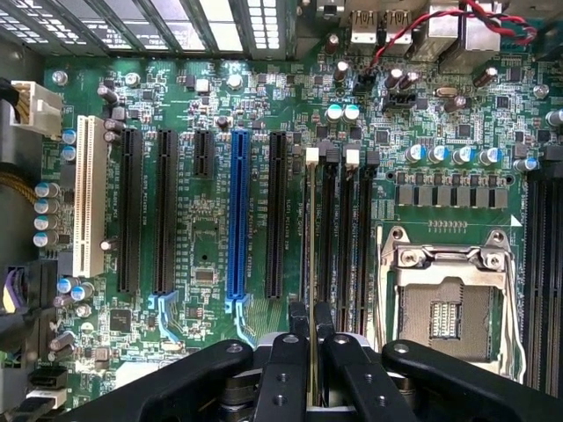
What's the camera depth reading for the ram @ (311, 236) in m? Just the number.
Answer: 0.178
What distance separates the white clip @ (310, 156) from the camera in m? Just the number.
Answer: 0.175
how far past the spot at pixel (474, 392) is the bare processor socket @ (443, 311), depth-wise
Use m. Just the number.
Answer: 0.109
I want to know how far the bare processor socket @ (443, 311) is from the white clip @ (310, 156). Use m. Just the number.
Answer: 0.113
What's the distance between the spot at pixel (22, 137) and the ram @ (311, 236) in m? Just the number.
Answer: 0.167
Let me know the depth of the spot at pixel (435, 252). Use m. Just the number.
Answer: 0.189
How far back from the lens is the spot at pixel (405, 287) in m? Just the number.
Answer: 0.189
